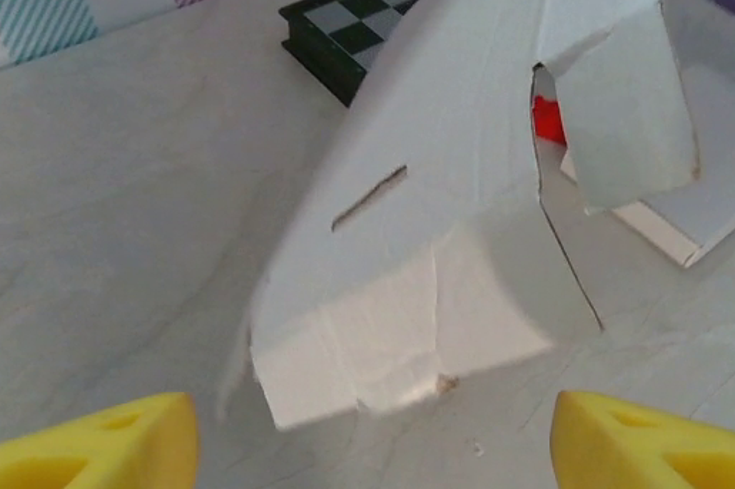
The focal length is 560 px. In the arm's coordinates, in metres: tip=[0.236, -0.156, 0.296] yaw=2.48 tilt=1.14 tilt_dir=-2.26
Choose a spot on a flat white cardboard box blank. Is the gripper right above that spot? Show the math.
Flat white cardboard box blank: pixel (450, 196)
Spot straight below the gripper: below the picture
Error right in the picture ≈ 0.018 m
Error up in the picture ≈ 0.049 m
Picture right, in the arm's axes = (cos(yaw), sin(yaw)) = (cos(2.48), sin(2.48)) = (-0.789, 0.614)
Picture up, in the arm's axes = (-sin(yaw), cos(yaw)) = (-0.614, -0.789)
Move = error right × picture right + error up × picture up = 0.018 × (-0.789, 0.614) + 0.049 × (-0.614, -0.789) = (-0.044, -0.028) m
Goal = tip + move = (0.236, -0.156) + (-0.044, -0.028) = (0.192, -0.184) m
Length of the move = √((-0.044)² + (-0.028)²) = 0.052 m
Lined up (within 0.02 m)? 0.052 ≥ 0.02, so no
